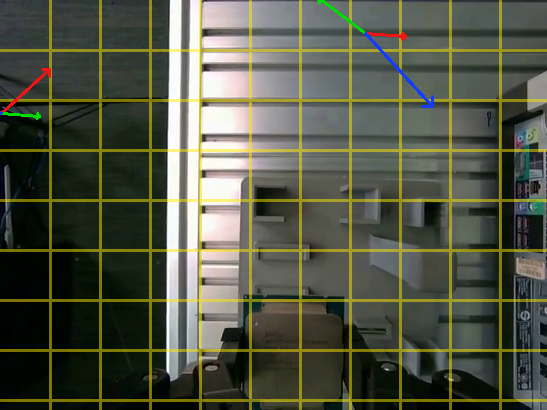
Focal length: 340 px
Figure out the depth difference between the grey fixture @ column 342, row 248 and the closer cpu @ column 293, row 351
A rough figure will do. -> 22 centimeters.
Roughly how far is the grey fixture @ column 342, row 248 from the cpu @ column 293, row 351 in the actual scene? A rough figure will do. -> 23 centimeters.
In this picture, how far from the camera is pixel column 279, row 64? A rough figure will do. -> 38 centimeters.
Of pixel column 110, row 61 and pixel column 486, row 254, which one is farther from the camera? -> Pixel column 110, row 61.
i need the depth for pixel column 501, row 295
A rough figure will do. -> 35 centimeters.
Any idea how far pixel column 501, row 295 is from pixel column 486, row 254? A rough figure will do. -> 5 centimeters.
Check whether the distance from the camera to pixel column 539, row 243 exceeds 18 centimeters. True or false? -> True.
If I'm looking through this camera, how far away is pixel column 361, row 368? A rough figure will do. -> 12 centimeters.
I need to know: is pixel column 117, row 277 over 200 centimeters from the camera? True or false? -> False.
